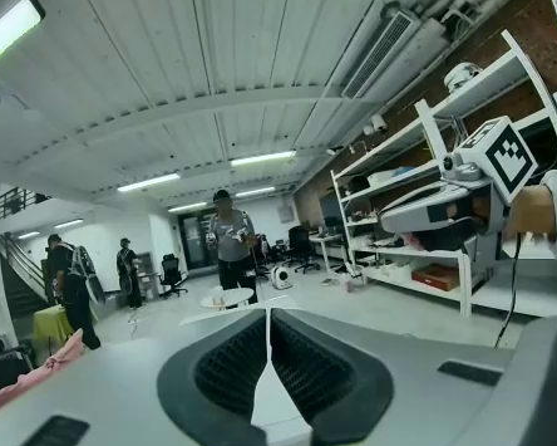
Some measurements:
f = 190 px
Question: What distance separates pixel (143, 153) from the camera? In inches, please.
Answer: 113.1

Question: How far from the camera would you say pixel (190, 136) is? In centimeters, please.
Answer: 284.6

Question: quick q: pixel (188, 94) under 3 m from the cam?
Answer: Yes

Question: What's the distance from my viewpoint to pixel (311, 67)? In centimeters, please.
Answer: 197.1

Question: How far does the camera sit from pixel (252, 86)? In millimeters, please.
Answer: 2119

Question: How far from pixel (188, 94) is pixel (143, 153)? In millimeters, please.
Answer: 1660

